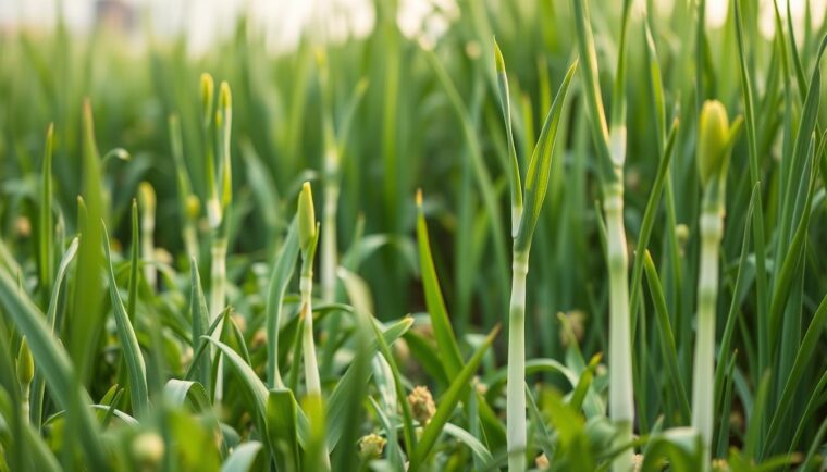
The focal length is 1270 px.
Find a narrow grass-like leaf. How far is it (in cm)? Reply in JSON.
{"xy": [127, 340], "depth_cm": 78.3}
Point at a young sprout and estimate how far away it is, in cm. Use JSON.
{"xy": [708, 271], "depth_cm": 66.9}
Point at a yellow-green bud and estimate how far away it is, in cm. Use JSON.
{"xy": [712, 139], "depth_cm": 64.6}
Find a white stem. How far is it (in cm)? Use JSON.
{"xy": [705, 331], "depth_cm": 66.8}
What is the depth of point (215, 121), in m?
0.89
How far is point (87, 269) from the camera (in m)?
0.63
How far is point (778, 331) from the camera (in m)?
0.88
